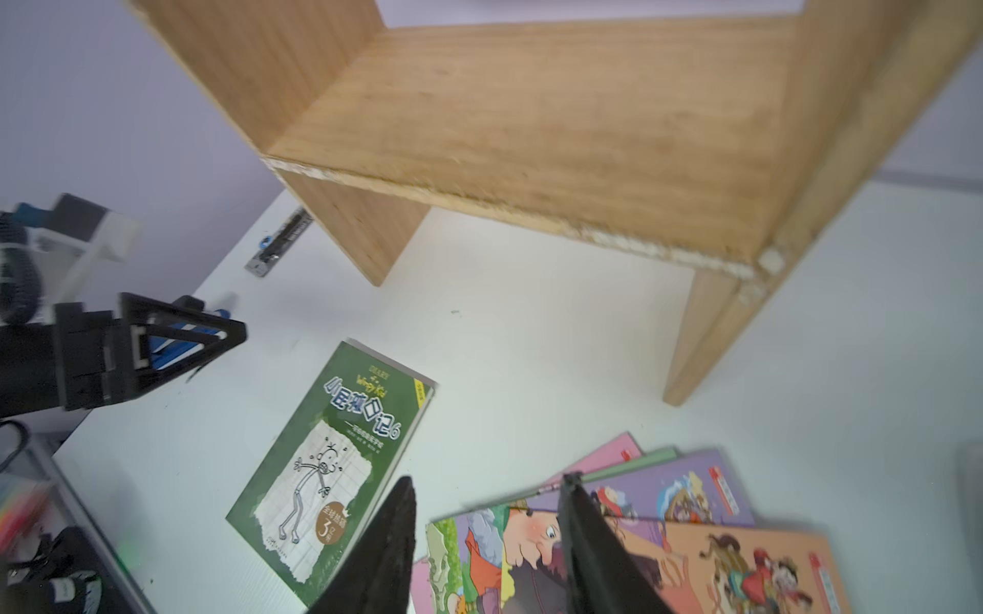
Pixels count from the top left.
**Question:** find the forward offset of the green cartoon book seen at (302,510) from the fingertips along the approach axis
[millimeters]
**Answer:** 164 mm

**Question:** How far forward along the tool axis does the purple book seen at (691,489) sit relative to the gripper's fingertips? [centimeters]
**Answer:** 12.7 cm

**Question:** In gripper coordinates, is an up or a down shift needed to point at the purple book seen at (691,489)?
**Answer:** down

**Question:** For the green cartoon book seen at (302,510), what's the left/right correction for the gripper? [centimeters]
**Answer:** left: 18.8 cm

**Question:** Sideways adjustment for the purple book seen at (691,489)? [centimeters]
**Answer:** right: 17.0 cm

